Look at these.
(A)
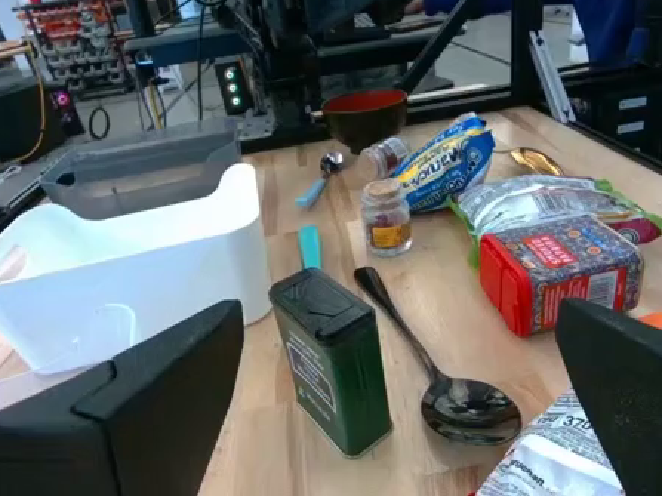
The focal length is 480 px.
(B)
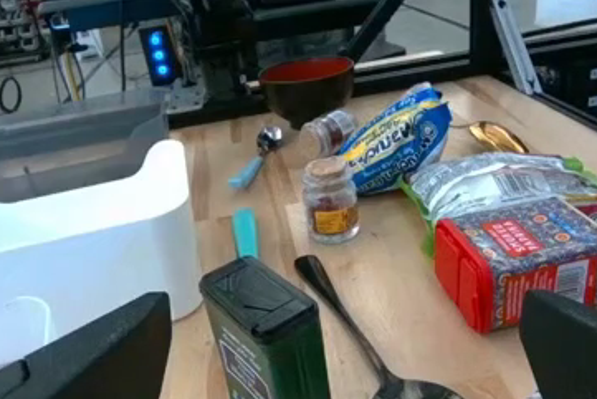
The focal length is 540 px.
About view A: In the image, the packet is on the right.
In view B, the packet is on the right.
